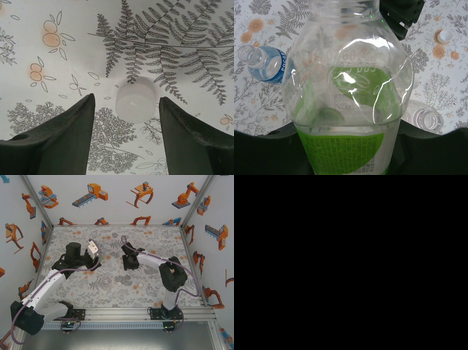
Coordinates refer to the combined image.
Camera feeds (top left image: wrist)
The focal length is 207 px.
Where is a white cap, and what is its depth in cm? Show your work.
Position in the image: (136, 102)
Opposite edges: (135, 83), (135, 123)
Span in the image = 123 - 83 = 40 px
Actual span ~ 3.3 cm
Depth = focal length * actual span / span in the image = 207 * 3.3 / 40 = 17.1 cm
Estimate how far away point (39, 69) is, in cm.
16.4
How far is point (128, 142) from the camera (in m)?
0.198
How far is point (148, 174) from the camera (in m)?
0.221
